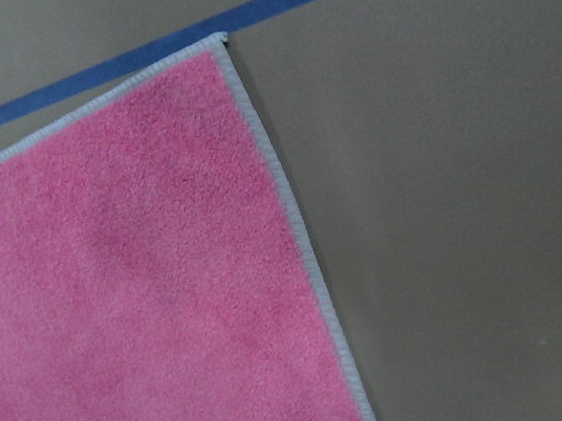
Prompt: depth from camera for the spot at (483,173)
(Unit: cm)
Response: 19.4 cm

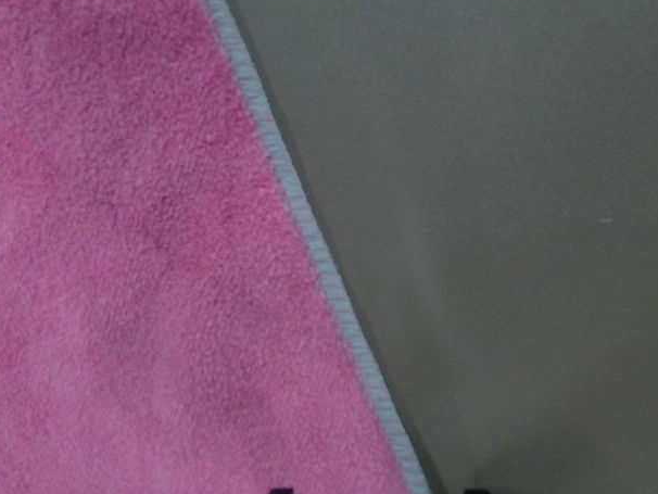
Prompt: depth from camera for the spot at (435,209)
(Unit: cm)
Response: 14.3 cm

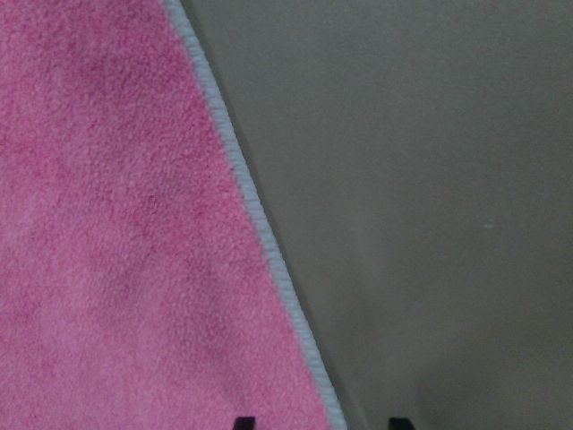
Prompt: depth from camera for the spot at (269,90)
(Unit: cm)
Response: 15.6 cm

